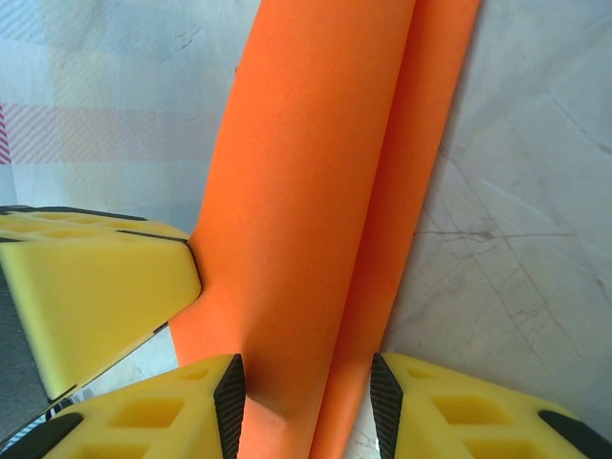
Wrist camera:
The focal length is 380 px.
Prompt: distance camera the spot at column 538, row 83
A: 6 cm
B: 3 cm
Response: A

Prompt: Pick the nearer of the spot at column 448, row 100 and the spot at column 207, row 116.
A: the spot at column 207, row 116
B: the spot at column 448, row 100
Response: B

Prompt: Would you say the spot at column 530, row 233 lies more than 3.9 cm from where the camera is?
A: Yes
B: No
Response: A

